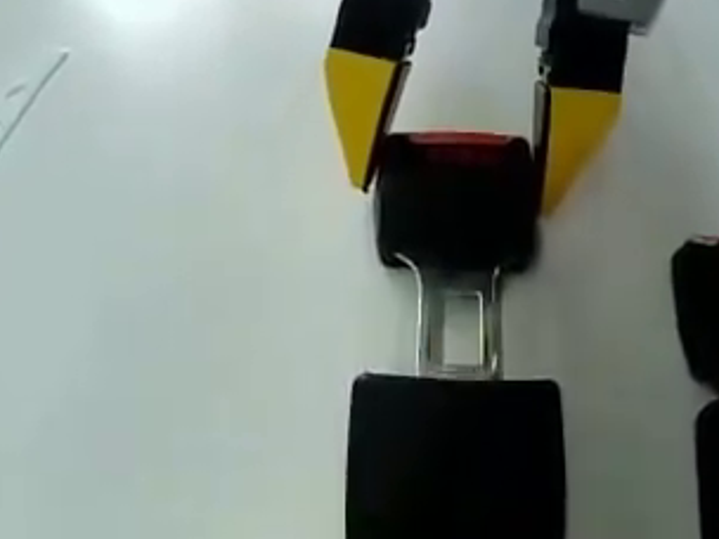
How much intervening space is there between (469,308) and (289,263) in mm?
61

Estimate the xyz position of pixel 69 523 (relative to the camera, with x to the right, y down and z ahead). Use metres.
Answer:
(-0.100, 0.076, 0.129)

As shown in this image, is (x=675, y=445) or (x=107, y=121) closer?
(x=675, y=445)

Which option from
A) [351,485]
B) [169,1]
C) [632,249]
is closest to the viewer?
[351,485]

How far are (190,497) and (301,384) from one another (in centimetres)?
4.8

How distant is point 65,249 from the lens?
18.8 centimetres

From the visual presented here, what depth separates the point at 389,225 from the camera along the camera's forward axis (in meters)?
0.15

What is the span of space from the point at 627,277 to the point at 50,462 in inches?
8.14

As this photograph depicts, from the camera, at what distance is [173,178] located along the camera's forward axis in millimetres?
197

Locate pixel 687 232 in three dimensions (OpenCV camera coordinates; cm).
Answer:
(11.8, -1.8, 15.5)

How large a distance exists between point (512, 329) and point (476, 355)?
1.4 centimetres

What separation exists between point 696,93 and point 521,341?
0.17 metres

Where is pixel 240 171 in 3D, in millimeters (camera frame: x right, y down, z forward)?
(-47, -40, 192)

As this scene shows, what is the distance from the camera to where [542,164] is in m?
0.15

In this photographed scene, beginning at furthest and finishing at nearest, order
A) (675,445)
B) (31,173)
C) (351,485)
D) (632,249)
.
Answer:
(31,173) → (632,249) → (675,445) → (351,485)

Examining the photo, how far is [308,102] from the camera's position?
0.686 feet

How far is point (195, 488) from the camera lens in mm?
131

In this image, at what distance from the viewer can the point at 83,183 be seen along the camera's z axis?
0.21 m

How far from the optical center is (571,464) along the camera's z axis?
0.394 feet

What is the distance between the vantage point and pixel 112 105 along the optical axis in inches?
9.38

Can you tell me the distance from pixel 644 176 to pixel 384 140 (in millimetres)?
101

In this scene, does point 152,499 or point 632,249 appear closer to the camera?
point 152,499

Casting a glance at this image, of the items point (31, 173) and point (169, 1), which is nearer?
point (31, 173)
